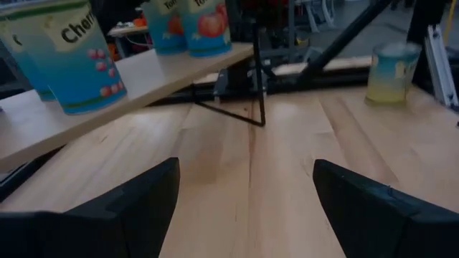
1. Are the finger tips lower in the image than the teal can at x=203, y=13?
yes
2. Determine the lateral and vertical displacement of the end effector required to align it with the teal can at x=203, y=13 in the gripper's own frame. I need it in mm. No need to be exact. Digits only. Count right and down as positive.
-48, -98
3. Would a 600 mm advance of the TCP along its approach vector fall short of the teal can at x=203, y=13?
no
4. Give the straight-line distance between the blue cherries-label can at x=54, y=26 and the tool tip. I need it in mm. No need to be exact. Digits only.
211
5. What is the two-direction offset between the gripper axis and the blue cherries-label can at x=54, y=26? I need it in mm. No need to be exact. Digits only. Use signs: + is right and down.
-160, -73
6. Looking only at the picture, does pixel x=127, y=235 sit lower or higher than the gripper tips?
lower
